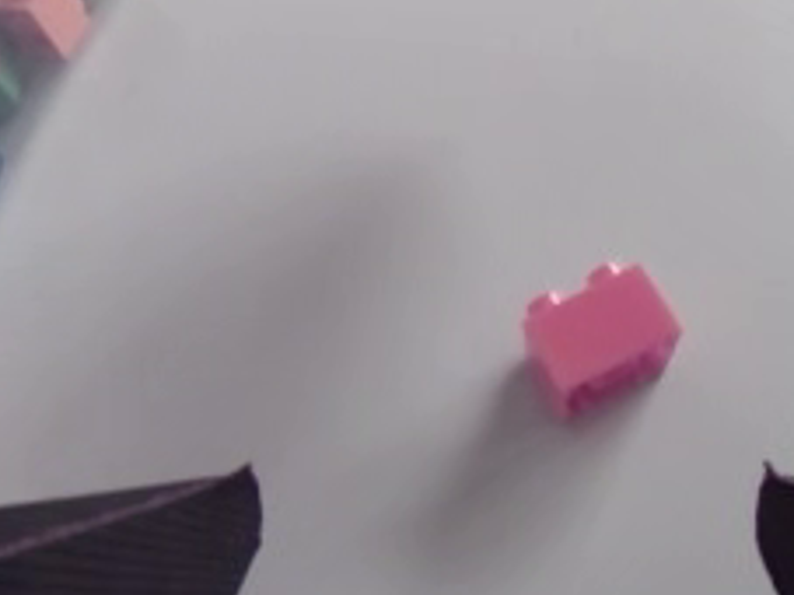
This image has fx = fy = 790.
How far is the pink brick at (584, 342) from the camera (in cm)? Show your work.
Actual span ≈ 3.3 cm
Endpoints: (532, 367), (665, 305)
Span in pixels = √((665 − 532)² + (367 − 305)²) = 147 px
Distance from the camera = focal length × actual span / span in pixels = 790 × 3.3 / 147 = 17.7 cm
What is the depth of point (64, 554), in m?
0.060
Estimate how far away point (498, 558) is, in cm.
18.6
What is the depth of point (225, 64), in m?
0.251
